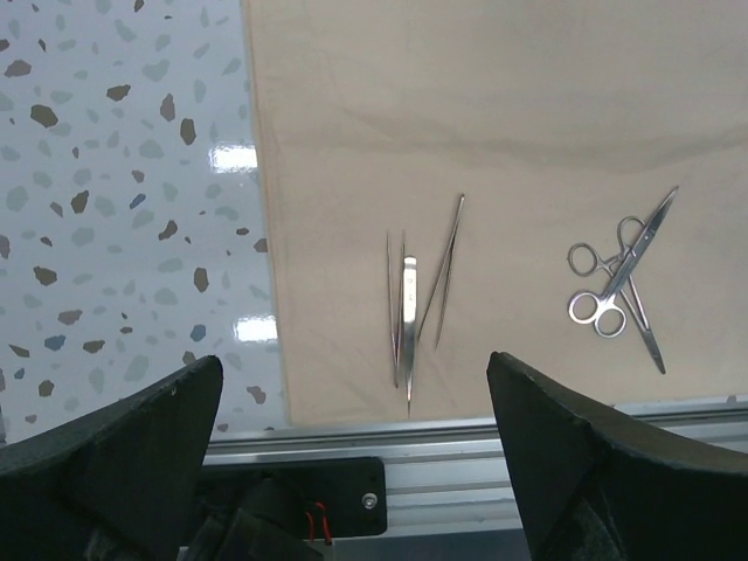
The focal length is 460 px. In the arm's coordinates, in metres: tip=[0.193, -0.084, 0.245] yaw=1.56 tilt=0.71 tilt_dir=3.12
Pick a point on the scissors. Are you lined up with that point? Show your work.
Scissors: pixel (609, 265)
Where the gripper would land if it went straight down: (364, 277)
Error right in the image ≈ 0.207 m
Error up in the image ≈ 0.012 m
Image right, in the arm's axes = (cos(yaw), sin(yaw)) = (cos(1.56), sin(1.56)) = (0.011, 1.000)
Image up, in the arm's axes = (-sin(yaw), cos(yaw)) = (-1.000, 0.011)
Move = error right * image right + error up * image up = 0.207 * (0.011, 1.000) + 0.012 * (-1.000, 0.011) = (-0.010, 0.207) m
Goal = tip + move = (0.193, -0.084) + (-0.010, 0.207) = (0.183, 0.123) m
Length of the move = sqrt((-0.010)^2 + 0.207^2) = 0.207 m
Lined up (within 0.02 m)? 0.207 >= 0.02, so no
